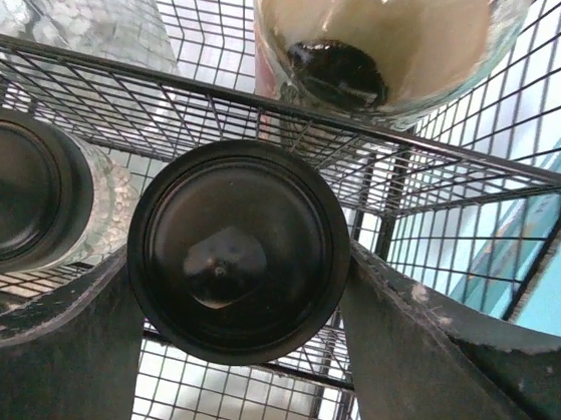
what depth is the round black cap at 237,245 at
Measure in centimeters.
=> 11 centimeters
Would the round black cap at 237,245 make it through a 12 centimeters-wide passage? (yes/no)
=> yes
